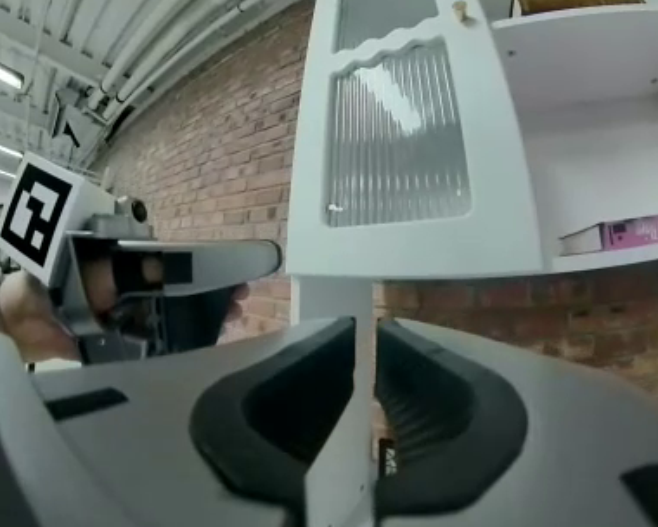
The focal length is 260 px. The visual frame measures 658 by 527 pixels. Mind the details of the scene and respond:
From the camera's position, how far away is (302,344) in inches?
3.64

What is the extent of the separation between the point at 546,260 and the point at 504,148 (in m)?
0.118

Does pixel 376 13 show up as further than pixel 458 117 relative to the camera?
Yes

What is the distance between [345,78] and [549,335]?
59.8cm

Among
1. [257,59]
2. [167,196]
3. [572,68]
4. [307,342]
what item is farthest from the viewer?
[167,196]

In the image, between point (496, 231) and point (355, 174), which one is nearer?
point (496, 231)

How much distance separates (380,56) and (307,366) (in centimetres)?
38.6

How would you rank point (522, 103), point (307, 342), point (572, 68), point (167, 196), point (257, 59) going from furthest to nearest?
point (167, 196) → point (257, 59) → point (522, 103) → point (572, 68) → point (307, 342)

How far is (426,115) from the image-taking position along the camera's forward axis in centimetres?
25.6

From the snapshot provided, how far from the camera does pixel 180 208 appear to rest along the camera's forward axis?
3.851ft

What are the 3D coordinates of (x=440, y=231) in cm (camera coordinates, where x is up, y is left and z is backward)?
(2.9, -11.1, -24.6)

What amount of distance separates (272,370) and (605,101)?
2.195ft

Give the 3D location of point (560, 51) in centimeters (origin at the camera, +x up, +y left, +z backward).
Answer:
(29.1, -33.6, -20.7)

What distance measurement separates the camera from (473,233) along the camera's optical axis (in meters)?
0.227

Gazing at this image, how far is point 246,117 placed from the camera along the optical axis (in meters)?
0.957

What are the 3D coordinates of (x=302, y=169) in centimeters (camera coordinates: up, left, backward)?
(13.0, 4.0, -35.2)

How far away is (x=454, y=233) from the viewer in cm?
23.8

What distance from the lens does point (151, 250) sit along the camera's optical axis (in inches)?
5.82

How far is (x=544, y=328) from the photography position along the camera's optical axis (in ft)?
1.385

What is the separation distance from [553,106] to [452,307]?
1.539 ft

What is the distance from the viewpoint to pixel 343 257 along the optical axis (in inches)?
12.16

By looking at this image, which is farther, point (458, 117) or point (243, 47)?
point (243, 47)

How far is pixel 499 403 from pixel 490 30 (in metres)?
0.383
